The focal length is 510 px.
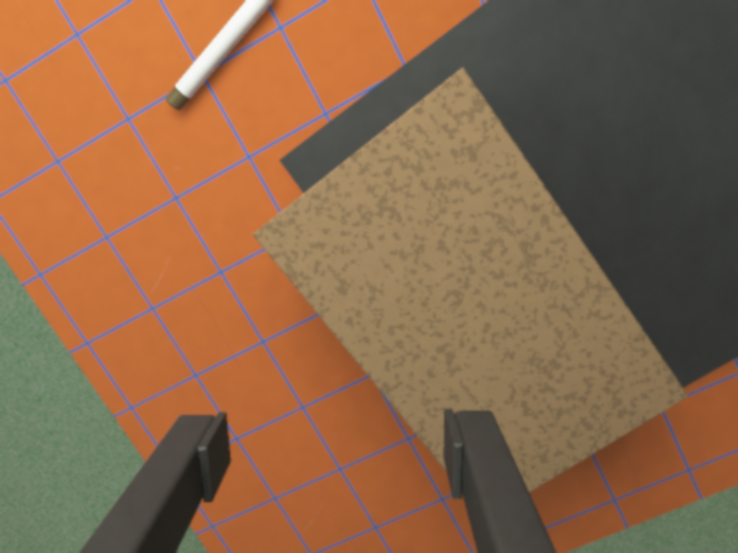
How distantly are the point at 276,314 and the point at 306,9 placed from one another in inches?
7.19

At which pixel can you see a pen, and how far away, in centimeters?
(216, 52), 28.7 centimeters

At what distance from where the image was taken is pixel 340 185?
22.7 centimetres

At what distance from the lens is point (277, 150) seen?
308 millimetres

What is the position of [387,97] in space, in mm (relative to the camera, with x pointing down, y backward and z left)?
(-104, -296, -10)

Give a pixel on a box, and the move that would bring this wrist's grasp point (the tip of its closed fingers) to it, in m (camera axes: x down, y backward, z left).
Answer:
[470, 288], offset (-0.032, -0.115, -0.055)

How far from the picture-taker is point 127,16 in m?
0.29

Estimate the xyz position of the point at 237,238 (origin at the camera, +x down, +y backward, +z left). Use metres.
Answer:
(-0.024, -0.322, 0.083)

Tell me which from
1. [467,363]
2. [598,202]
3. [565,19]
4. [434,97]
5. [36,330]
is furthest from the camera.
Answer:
[36,330]

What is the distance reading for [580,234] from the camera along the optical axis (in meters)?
0.31

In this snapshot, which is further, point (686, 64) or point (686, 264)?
point (686, 264)

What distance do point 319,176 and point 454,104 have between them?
0.370 feet

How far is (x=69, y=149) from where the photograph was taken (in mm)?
313

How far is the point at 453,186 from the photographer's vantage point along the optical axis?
8.88 inches

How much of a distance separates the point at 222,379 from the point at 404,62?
0.23 metres

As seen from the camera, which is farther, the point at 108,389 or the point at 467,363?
the point at 108,389

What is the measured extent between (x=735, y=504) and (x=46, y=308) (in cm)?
165.5

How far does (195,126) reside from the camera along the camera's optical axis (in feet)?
1.00

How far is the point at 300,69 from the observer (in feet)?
0.97
